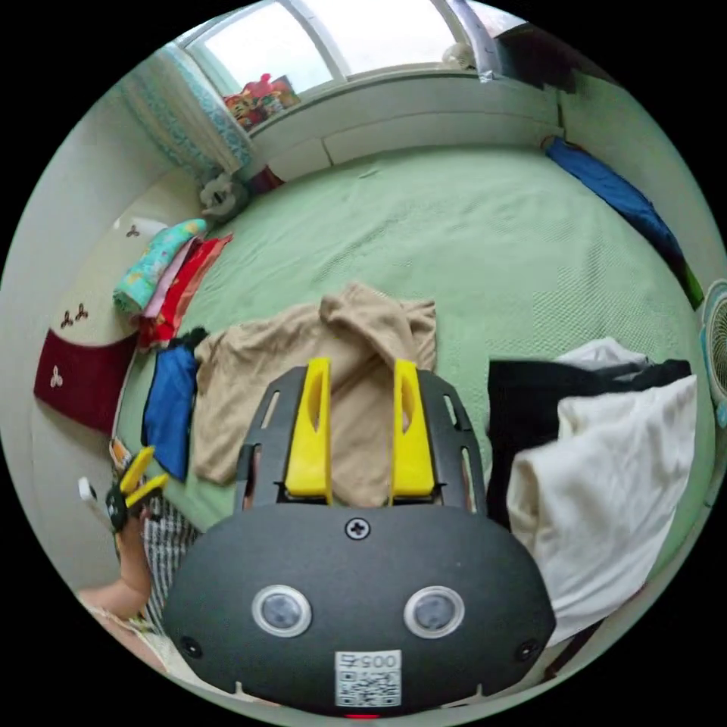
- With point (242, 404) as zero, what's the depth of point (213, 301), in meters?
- 0.220 m
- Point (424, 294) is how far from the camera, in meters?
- 0.304 m
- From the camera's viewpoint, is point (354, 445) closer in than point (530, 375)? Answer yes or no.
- no
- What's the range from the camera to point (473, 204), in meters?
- 0.369 m
